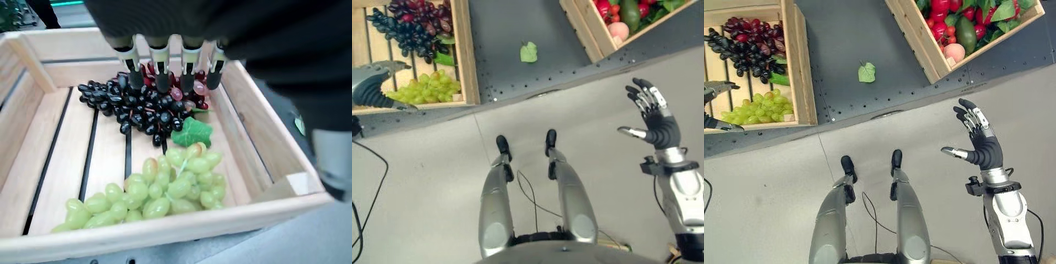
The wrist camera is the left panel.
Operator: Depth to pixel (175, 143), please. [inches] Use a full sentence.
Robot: From where the picture was taken, pixel (175, 143) is about 13 in away.
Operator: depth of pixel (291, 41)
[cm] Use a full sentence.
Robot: From where the picture was taken, pixel (291, 41) is about 5 cm away.
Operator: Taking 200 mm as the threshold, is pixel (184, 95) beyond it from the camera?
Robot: yep
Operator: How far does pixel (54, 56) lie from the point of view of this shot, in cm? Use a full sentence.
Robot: Pixel (54, 56) sits 35 cm from the camera.
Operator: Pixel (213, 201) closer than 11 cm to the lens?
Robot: nope
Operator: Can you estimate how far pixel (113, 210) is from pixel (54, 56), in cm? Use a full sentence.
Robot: The 3D distance between pixel (54, 56) and pixel (113, 210) comes to 34 cm.
